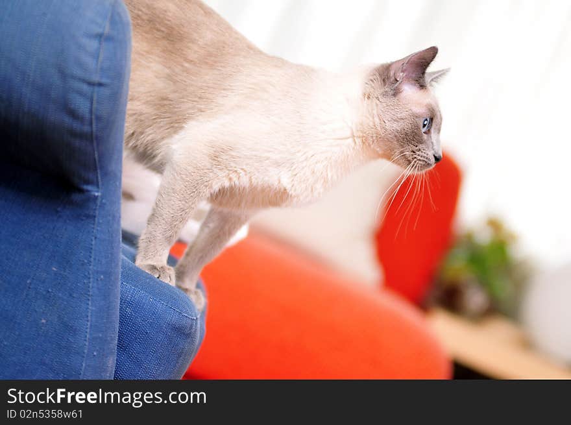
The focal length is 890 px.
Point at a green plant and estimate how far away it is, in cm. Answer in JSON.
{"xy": [481, 272], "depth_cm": 183.9}
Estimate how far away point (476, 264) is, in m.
1.845
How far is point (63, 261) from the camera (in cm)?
60.6
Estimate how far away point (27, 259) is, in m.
0.614
